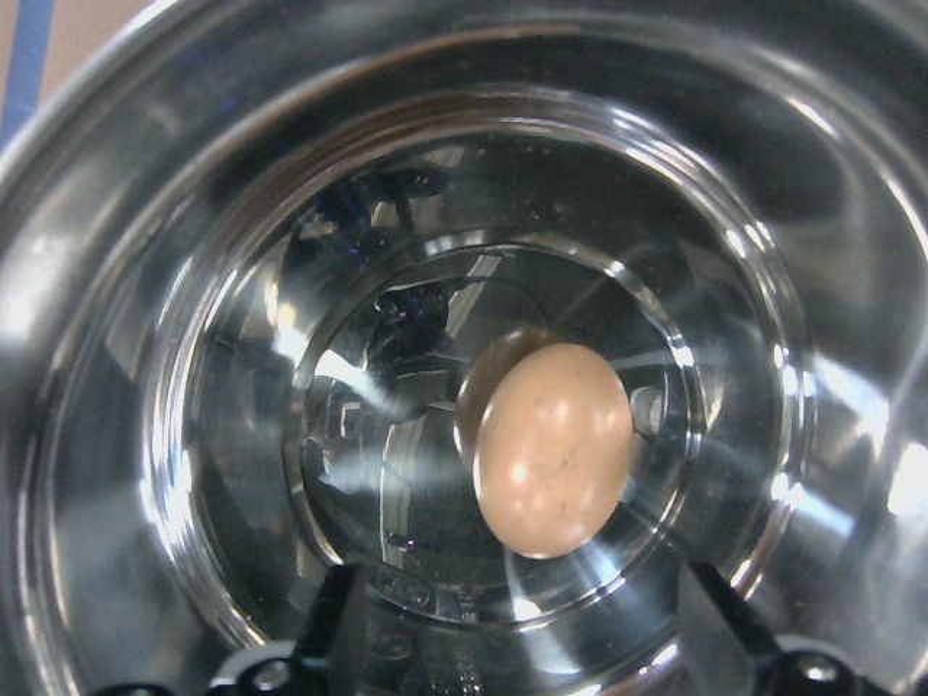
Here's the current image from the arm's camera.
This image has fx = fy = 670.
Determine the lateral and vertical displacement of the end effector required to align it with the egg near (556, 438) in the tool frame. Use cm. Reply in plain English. The gripper is lined up with the egg near (556, 438) once it moves 1.2 cm to the right and 3.0 cm up.
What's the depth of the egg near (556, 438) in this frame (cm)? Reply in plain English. Along the camera's viewing axis, the egg near (556, 438) is 18.5 cm out.
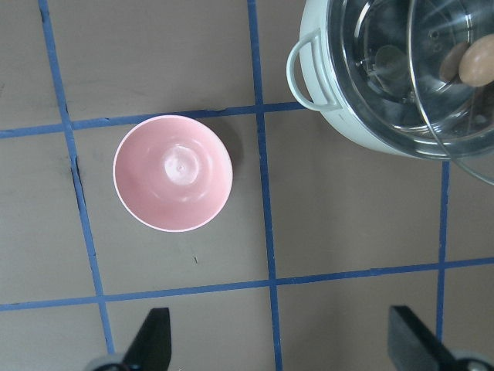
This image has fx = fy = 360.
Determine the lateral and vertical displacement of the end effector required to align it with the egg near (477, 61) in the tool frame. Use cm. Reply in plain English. The gripper is lined up with the egg near (477, 61) once it moves 22.7 cm to the right and 16.6 cm up.
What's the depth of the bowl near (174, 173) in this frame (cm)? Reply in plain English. Along the camera's viewing axis, the bowl near (174, 173) is 45.0 cm out.
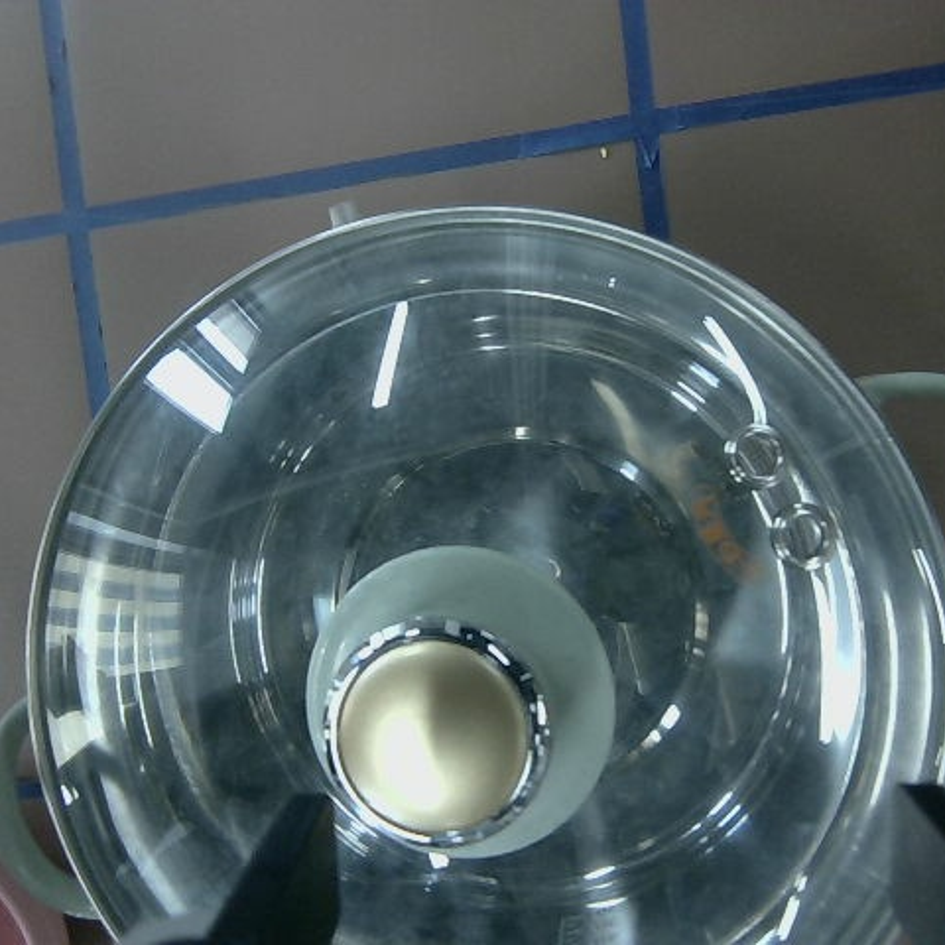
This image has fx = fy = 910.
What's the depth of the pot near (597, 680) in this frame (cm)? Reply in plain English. Along the camera's viewing axis, the pot near (597, 680) is 20.5 cm out.
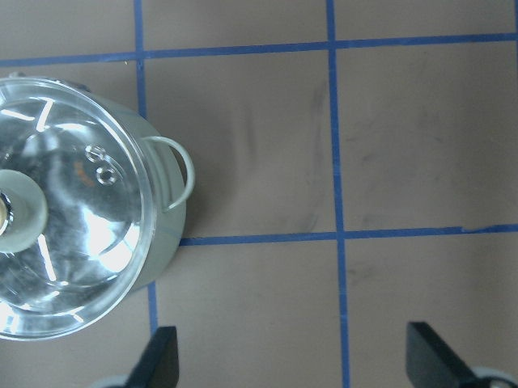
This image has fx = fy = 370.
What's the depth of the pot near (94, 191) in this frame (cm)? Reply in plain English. Along the camera's viewing axis, the pot near (94, 191) is 38.8 cm out.
